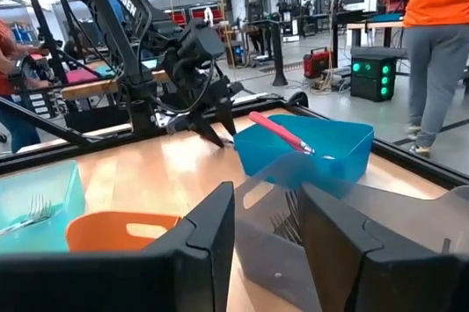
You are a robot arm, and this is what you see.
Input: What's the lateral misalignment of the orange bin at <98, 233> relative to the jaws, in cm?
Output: 15.2 cm to the left.
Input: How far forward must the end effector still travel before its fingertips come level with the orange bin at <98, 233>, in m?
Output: 0.145 m.
